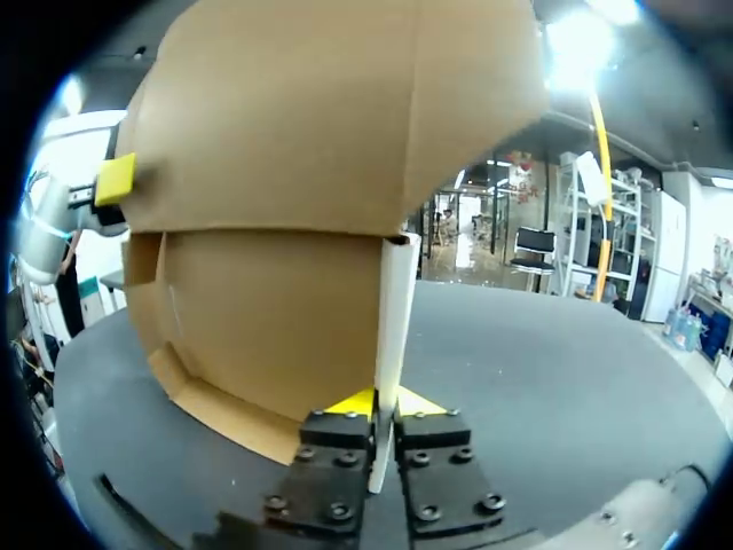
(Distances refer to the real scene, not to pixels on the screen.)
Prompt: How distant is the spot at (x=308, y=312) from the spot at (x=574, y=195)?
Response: 305.5 centimeters

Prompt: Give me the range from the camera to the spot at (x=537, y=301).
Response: 44.1 centimeters

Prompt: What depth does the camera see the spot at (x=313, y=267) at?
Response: 10.8 centimeters

